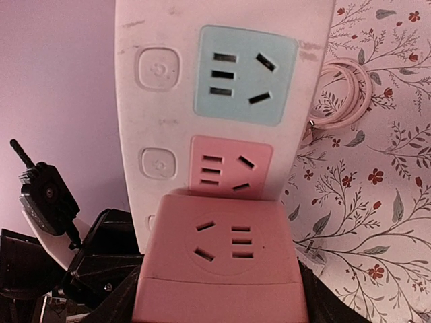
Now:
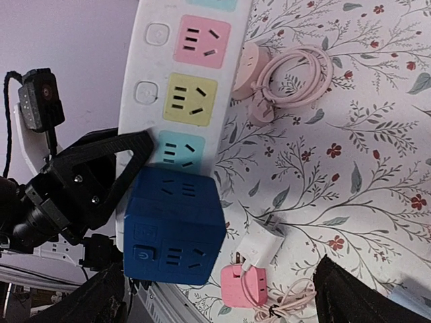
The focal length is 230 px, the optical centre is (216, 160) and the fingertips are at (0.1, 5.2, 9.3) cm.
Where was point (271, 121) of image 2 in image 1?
[310, 142]
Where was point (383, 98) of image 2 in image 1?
[425, 120]
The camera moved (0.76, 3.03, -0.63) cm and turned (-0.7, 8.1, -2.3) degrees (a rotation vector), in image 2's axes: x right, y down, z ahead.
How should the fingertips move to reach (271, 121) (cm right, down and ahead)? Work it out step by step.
In image 1: (310, 142)
Lens distortion: small
With the camera's turn undone = (310, 142) rotated by (0.7, -8.1, 2.3) degrees = (275, 143)
Parallax in y = 143 - 121 = 22 px
Pixels from centre = 143 - 160 = -17 px
Depth = (focal length · move down - pixels from centre · move ahead) / parallax = (230 · 3.03 - (-17) · (-0.63)) / 22 = (696.9 - 10.71) / 22 = 686.19 / 22 = 31.2 cm
Right of the camera ≈ 7.7 cm
Down from the camera ≈ -5.4 cm
Offset = (right, down, depth) - fingertips = (7.7, -5.4, 31.2) - (0.1, 5.2, 9.3) = (7.6, -10.6, 21.9) cm
Between the fingers? no
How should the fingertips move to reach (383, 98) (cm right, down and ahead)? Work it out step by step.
In image 1: (425, 120)
Lens distortion: too large to triangulate
Depth ≈ 18.6 cm
Right of the camera ≈ 17.0 cm
Down from the camera ≈ -6.3 cm
Offset = (right, down, depth) - fingertips = (17.0, -6.3, 18.6) - (0.1, 5.2, 9.3) = (16.9, -11.5, 9.3) cm
Between the fingers? no
